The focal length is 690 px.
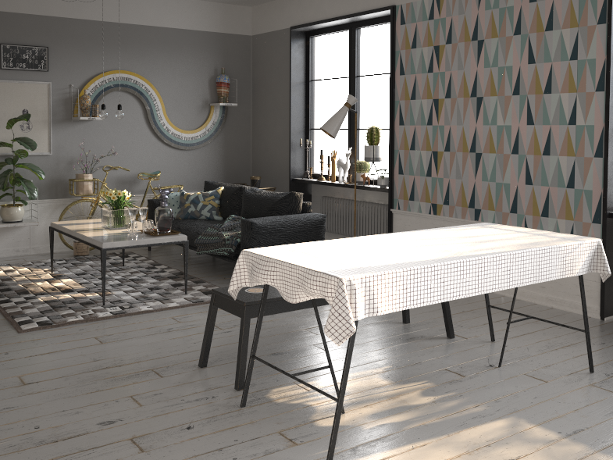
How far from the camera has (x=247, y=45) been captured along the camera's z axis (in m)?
8.89

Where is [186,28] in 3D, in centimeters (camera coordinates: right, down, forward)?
(-149, -249, 836)

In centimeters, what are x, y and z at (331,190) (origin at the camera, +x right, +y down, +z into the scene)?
(30, -48, 824)

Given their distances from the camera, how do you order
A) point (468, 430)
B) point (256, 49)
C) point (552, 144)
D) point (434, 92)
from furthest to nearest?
point (256, 49), point (434, 92), point (552, 144), point (468, 430)

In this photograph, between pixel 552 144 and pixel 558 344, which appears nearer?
pixel 558 344

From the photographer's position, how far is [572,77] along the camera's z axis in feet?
17.1

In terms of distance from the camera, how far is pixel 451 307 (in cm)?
551

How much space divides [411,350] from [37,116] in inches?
201

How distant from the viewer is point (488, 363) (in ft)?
13.9

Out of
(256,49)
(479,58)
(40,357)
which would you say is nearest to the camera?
(40,357)

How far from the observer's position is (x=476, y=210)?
609 cm

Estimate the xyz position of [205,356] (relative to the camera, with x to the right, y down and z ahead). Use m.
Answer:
(-0.59, 0.73, 4.11)

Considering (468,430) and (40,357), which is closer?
(468,430)

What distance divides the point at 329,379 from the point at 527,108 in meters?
2.95

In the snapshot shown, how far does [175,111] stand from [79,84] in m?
1.21

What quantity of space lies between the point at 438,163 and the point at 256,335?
343cm

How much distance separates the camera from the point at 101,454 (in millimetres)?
3051

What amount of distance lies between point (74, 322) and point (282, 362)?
169 centimetres

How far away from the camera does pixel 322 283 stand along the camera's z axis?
9.65 feet

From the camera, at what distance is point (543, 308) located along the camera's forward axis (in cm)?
552

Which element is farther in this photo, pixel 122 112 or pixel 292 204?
pixel 292 204

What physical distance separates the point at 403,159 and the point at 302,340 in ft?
9.01

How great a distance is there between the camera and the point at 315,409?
3.53 metres
